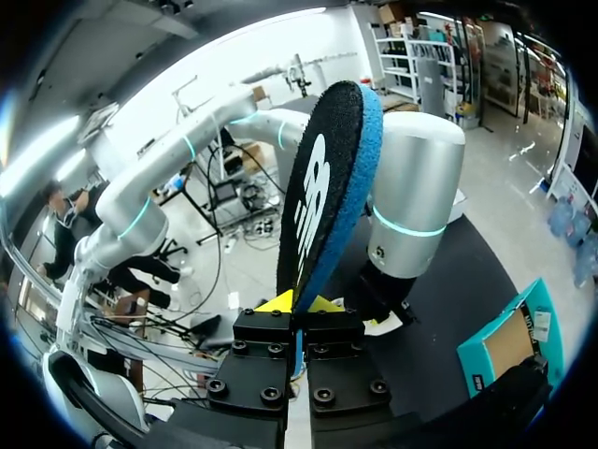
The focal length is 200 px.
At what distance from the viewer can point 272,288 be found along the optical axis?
1512 mm

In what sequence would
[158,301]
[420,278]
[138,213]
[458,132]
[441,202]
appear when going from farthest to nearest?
[158,301]
[420,278]
[138,213]
[441,202]
[458,132]

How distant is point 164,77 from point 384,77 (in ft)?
17.300

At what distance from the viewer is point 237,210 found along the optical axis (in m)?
2.002

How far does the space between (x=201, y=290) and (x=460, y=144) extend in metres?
2.079

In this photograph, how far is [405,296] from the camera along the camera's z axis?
272 mm

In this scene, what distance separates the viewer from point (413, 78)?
9.070ft

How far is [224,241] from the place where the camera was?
2.039 metres

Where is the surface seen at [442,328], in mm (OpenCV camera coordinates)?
(392, 299, 380)

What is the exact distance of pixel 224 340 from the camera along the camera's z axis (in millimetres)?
977

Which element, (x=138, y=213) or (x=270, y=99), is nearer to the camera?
(x=138, y=213)

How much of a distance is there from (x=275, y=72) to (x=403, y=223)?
60.65 inches

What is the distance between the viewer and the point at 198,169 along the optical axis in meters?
2.029

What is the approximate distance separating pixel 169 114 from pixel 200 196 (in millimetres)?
2668

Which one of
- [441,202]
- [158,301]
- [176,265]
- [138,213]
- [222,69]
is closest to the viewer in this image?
[441,202]

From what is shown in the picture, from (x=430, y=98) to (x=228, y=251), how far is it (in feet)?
12.215

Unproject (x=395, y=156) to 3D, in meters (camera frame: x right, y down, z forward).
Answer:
(0.089, -0.060, 0.164)

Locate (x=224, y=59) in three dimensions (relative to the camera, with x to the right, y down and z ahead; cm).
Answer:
(-160.7, -340.7, 292.1)

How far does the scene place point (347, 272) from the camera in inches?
23.98

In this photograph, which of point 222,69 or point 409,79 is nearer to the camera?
point 222,69

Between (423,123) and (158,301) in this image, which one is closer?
(423,123)

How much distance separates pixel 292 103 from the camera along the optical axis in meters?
2.237

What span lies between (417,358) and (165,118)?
542.1cm
